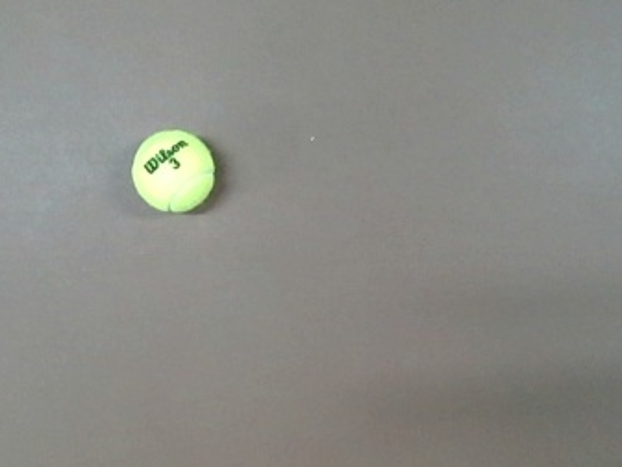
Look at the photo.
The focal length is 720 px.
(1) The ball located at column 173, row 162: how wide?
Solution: 6.7 centimetres
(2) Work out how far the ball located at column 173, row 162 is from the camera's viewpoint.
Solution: 58.2 centimetres
